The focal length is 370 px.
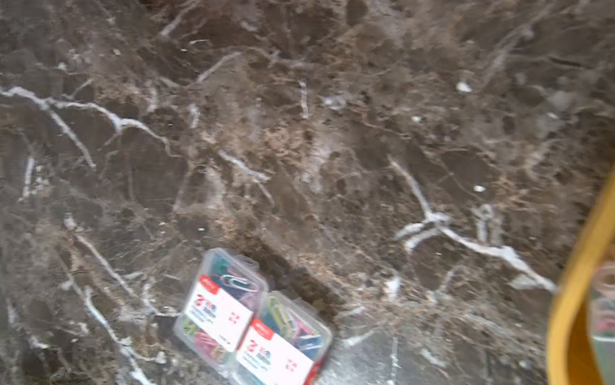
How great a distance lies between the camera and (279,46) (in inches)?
10.74

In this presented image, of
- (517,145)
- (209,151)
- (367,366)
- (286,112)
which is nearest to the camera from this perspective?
(517,145)

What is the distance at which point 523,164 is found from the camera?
207mm

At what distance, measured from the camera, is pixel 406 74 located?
0.774 ft

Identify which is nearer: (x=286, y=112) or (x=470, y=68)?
(x=470, y=68)

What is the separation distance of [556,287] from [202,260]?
24.2 cm

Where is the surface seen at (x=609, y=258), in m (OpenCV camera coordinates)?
(0.126, 0.026, 0.147)

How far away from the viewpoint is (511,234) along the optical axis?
0.679 feet

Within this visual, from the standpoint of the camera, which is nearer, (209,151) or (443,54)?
(443,54)

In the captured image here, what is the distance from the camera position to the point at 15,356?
0.384m

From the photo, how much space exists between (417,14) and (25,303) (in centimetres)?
43.4

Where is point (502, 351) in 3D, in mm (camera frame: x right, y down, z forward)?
(114, 87, 205)

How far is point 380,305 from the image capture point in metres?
0.235

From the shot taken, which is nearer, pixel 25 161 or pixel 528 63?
pixel 528 63

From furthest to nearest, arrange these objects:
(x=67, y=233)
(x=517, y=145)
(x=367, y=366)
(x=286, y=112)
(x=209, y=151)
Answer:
(x=67, y=233)
(x=209, y=151)
(x=286, y=112)
(x=367, y=366)
(x=517, y=145)

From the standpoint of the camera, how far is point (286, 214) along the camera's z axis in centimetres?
26.5

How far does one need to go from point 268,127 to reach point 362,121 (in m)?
0.070

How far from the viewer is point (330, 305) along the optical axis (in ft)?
0.815

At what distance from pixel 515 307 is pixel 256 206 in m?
0.181

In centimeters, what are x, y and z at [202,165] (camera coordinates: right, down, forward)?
(-8.1, -1.8, 29.6)

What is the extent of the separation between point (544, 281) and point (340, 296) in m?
0.121

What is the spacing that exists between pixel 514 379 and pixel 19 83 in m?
0.490

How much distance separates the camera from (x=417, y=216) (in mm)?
229
